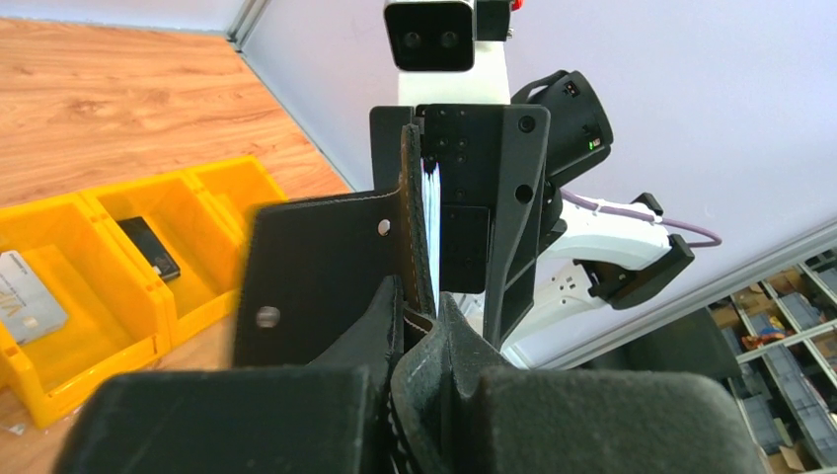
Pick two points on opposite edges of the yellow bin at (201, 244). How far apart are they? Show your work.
True size ≈ 18.0 cm
Edge pixels: (138, 181), (220, 318)
Size in the image = √((220 - 138)² + (318 - 181)²) = 160 px
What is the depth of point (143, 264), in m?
0.426
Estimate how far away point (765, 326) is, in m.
4.733
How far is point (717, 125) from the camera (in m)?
0.694
